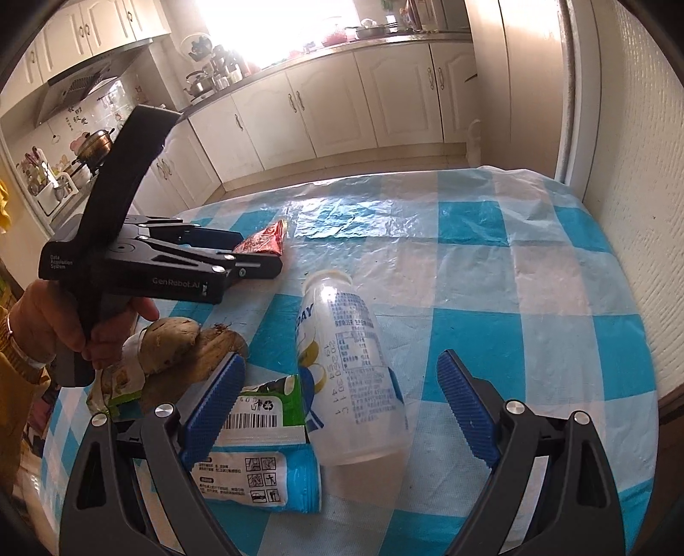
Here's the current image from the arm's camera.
### I want to know how far point x=390, y=145 is from the camera.
1.419 metres

### Range to point x=386, y=442?
0.080 metres

### Looking at this photo, what's the depth of point x=285, y=446?
0.111 metres

### What's the range from the camera to point x=284, y=274?
0.201 metres

### What depth does the camera see point x=247, y=429 at?
0.114 metres

